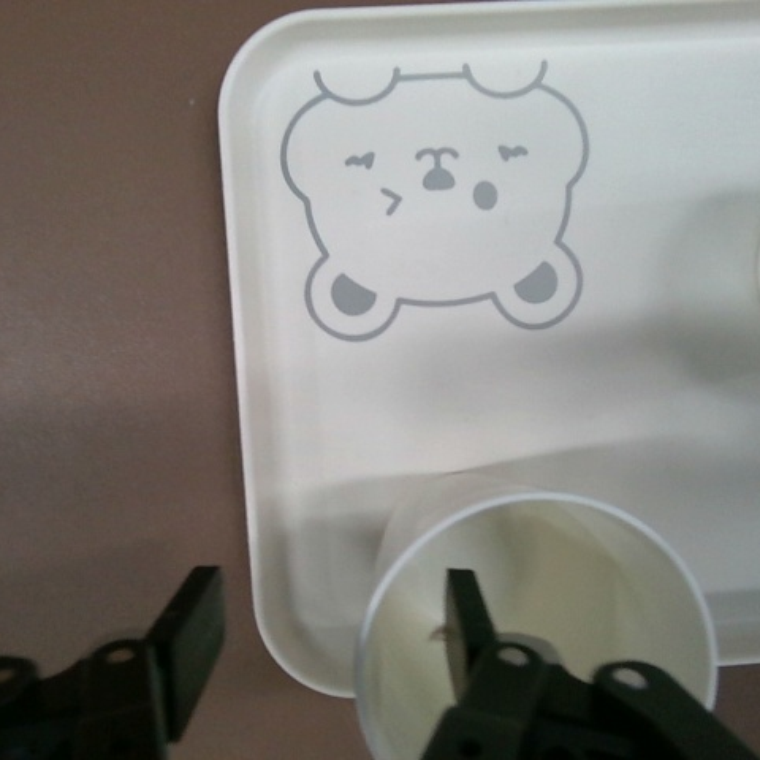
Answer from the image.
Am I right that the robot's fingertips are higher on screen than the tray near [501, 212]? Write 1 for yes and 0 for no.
0
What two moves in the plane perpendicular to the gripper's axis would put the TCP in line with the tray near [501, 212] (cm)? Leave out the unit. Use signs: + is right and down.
5.4, -11.7
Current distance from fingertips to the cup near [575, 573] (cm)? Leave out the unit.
8.1
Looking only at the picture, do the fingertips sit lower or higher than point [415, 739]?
higher
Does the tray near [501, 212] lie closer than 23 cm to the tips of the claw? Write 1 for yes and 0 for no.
1
